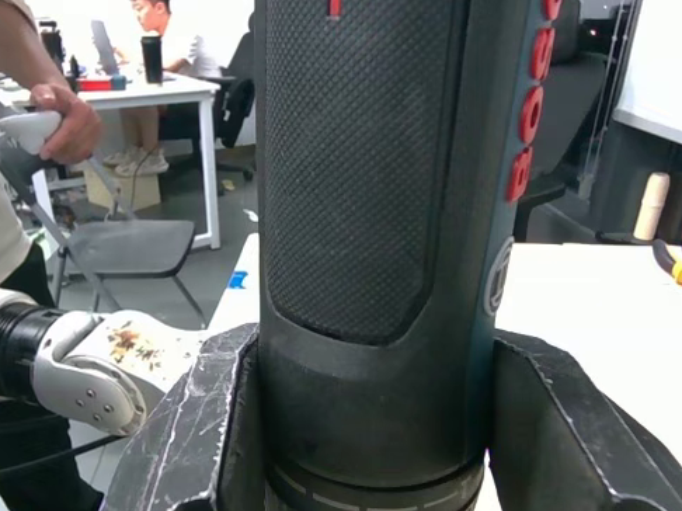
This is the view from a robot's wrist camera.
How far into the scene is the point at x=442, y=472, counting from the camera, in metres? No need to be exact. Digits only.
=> 0.08
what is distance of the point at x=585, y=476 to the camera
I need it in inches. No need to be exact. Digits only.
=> 2
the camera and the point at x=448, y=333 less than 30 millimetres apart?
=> no
